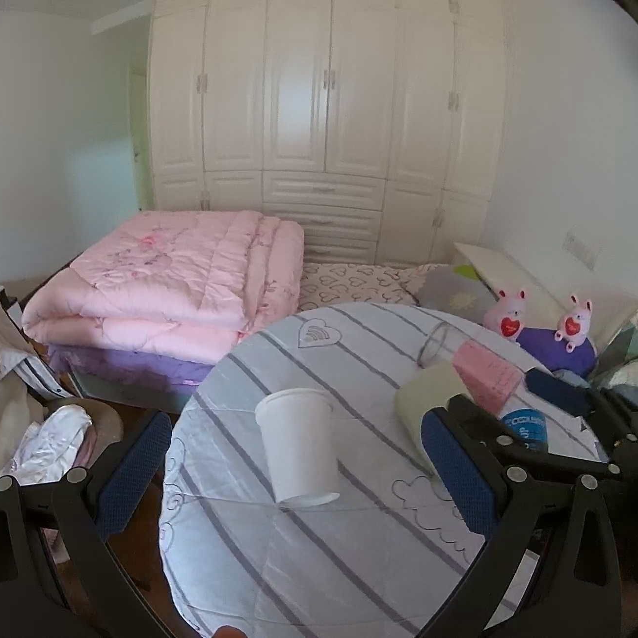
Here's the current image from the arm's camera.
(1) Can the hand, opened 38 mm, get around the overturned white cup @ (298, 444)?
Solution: no
